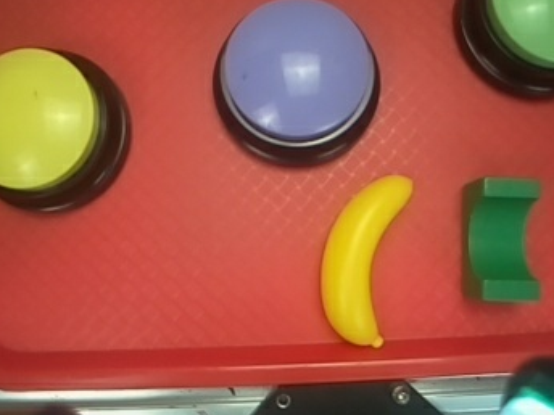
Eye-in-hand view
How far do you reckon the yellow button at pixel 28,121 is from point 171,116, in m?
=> approx. 0.072 m
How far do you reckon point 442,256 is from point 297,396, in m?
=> approx. 0.107 m
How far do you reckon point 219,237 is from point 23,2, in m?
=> approx. 0.175 m
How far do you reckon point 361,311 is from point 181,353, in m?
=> approx. 0.096 m
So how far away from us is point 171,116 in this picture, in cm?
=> approx. 29.5 cm
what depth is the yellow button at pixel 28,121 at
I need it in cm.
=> approx. 25.9 cm
